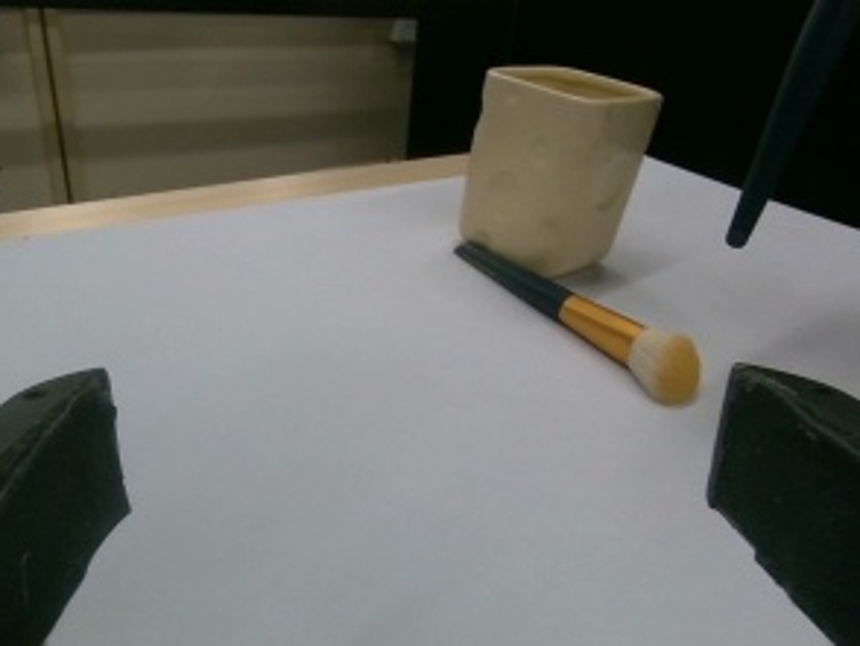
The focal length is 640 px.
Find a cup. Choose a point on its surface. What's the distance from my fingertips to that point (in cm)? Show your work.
Where the fingertips would meet: pixel (409, 387), depth ≈ 11.2 cm
Cup: pixel (563, 127), depth ≈ 33.2 cm
Ahead = object depth - fingertip depth = 33.2 - 11.2 = 22.0 cm
Right of the fingertips ≈ 10.2 cm
Down from the fingertips ≈ -12.4 cm
Total distance = √(ahead² + right² + down²) = √(22.0² + 10.2² + (-12.4)²) = 27.2 cm
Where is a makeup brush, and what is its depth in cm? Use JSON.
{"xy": [653, 352], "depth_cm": 29.3}
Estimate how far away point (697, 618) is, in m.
0.199
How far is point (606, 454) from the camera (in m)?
0.261
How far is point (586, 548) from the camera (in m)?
0.218
